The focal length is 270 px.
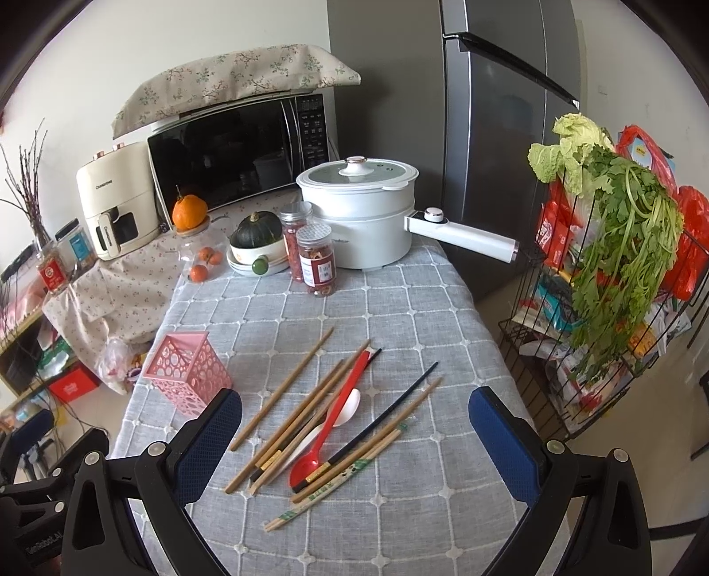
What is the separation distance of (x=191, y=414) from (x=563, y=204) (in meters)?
0.619

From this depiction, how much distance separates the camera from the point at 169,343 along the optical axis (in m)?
0.303

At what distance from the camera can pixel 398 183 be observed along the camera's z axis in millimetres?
412

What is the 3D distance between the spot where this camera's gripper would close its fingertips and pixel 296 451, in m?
0.200

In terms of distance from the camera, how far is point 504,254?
1.321 feet

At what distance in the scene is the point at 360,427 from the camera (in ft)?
0.995

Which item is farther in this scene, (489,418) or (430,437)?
(430,437)

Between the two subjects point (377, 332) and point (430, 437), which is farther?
point (377, 332)

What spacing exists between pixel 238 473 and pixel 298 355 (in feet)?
0.630

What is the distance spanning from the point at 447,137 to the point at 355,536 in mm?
720

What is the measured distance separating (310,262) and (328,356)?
0.506ft

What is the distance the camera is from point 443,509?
0.215m

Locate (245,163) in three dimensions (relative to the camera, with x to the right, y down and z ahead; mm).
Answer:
(-272, -362, 557)

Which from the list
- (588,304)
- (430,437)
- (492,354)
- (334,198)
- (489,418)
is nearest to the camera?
(489,418)

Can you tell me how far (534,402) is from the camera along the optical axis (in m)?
0.443

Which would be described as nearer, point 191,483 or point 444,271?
point 191,483

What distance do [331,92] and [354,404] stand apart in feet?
3.351

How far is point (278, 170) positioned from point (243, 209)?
140 millimetres

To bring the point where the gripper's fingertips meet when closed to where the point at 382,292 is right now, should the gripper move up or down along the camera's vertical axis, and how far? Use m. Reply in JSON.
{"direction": "up", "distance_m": 0.070}

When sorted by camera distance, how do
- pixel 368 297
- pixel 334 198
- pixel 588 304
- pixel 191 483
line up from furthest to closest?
1. pixel 368 297
2. pixel 334 198
3. pixel 588 304
4. pixel 191 483

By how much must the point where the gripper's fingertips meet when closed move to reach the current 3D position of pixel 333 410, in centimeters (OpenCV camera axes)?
(-2.8, 7.6, 16.8)

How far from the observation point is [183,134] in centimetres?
42.2

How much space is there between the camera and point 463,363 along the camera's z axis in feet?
1.176

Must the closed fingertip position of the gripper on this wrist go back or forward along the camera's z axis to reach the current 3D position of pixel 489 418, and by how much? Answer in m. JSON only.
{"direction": "back", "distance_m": 0.043}

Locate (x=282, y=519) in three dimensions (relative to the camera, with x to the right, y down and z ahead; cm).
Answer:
(-7.6, 21.4, 21.4)

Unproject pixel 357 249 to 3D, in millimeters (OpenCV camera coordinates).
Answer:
(1, -113, 488)

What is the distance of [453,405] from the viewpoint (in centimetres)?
31.2
